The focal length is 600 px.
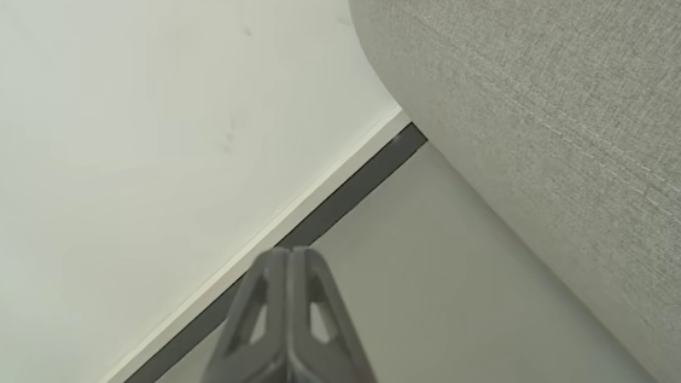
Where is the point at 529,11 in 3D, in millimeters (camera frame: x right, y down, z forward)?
(84, -80, 274)

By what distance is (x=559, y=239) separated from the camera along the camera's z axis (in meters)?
0.280

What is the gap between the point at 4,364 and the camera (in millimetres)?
780

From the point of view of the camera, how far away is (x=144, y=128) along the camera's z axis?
2.179ft

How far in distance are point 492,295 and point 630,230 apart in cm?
38.7

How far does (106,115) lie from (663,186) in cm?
58.0

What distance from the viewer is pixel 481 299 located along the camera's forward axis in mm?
602

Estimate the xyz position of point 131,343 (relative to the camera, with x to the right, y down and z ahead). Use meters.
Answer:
(-0.305, 0.221, 0.820)

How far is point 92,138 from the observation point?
0.653 meters

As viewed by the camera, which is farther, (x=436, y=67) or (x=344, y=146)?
(x=344, y=146)

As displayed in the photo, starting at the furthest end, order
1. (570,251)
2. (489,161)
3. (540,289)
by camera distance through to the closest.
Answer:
1. (540,289)
2. (489,161)
3. (570,251)

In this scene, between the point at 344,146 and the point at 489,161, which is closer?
the point at 489,161

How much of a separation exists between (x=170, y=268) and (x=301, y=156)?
9.22 inches

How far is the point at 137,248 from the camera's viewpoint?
2.436 ft

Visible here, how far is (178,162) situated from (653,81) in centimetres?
57.1

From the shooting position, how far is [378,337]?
2.153 feet

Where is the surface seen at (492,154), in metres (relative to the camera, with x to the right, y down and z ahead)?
(0.080, -0.019, 0.318)

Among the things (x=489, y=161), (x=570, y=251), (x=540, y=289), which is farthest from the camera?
(x=540, y=289)

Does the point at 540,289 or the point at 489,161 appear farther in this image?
the point at 540,289

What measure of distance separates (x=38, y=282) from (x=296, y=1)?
1.556ft

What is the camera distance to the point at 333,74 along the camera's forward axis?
69.5cm

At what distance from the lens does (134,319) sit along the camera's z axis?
79.8 cm

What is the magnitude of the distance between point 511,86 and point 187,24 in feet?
1.424
